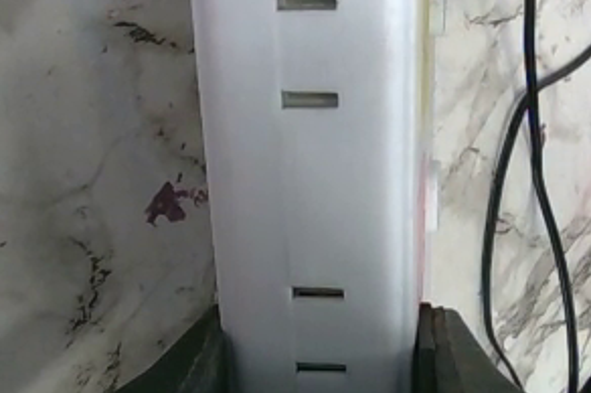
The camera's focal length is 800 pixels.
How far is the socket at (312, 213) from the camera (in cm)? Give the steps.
Physical span ≈ 3.1 cm
Opposite edges: (211, 217), (419, 210)
Apparent span = √((419 − 211)² + (217 − 210)²) = 208 px
Depth = focal length × physical span / apparent span = 800 × 3.1 / 208 = 11.9 cm
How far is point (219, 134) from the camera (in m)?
0.114
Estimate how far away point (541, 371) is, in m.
0.324
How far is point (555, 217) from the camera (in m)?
0.301
